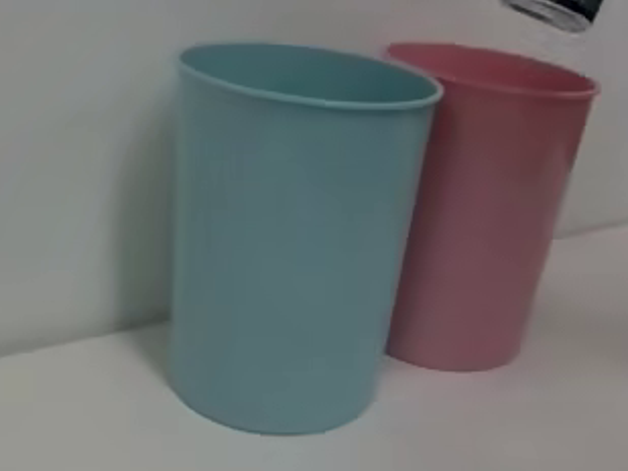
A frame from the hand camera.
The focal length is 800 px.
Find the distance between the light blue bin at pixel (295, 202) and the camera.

Its depth is about 0.430 m.

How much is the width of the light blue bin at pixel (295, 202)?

I'd put it at 0.137 m.

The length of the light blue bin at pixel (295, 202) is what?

About 0.265 m.

